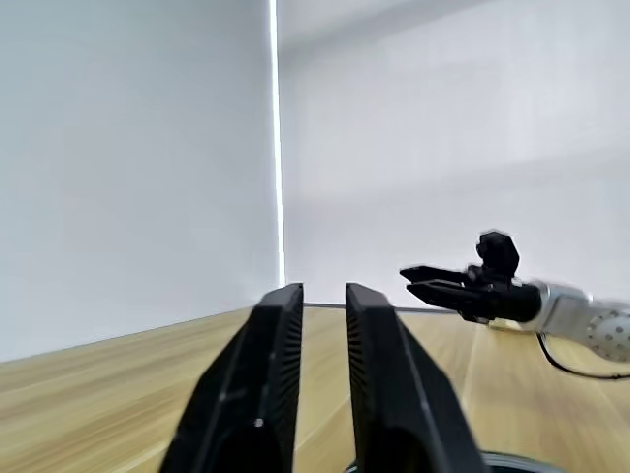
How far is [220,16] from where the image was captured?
2.767 ft

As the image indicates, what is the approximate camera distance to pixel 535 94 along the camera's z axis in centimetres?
74.7

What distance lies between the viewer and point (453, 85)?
0.822 m

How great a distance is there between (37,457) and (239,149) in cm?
81.9

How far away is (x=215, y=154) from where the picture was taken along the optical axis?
0.835 metres

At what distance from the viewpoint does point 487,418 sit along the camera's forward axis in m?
0.325

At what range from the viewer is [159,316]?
2.332ft

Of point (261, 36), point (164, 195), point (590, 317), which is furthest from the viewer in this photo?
point (261, 36)

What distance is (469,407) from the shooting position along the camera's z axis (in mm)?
344

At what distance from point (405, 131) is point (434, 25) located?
28.7 cm

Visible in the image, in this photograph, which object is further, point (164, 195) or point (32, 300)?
point (164, 195)

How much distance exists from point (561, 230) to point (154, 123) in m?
1.016

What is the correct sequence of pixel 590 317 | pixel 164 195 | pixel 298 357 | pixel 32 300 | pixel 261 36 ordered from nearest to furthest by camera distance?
pixel 298 357 → pixel 590 317 → pixel 32 300 → pixel 164 195 → pixel 261 36

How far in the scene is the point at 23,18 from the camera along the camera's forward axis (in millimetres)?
486

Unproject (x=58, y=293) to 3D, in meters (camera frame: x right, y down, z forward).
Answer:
(-0.481, 0.067, 0.548)

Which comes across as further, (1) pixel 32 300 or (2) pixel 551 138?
(2) pixel 551 138

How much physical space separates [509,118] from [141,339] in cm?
103.1

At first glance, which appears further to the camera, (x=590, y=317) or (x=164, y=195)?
(x=164, y=195)

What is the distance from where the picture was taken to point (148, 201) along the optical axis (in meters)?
0.680

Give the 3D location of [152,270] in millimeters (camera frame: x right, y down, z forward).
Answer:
(-388, 32, 692)

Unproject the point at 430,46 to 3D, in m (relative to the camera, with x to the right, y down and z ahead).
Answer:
(0.311, -0.589, 0.838)

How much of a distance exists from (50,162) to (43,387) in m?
0.383

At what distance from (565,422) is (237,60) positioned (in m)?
1.093
